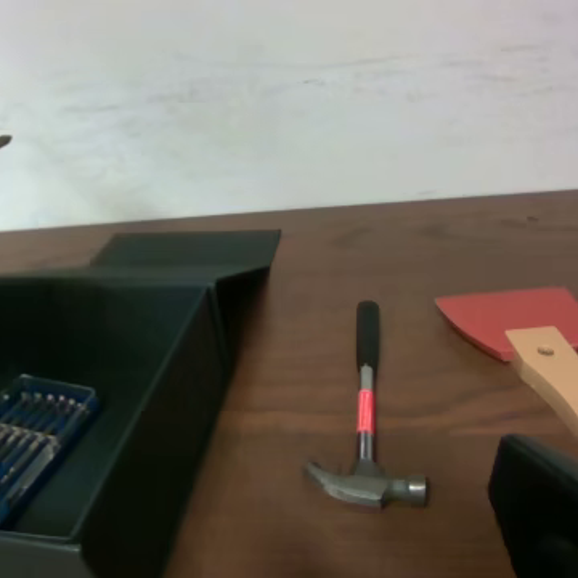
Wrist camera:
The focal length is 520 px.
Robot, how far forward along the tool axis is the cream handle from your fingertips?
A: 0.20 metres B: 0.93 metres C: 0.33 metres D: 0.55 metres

A: 0.20 metres

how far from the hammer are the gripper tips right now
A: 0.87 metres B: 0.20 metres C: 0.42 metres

B: 0.20 metres

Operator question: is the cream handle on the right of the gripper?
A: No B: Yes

B: Yes

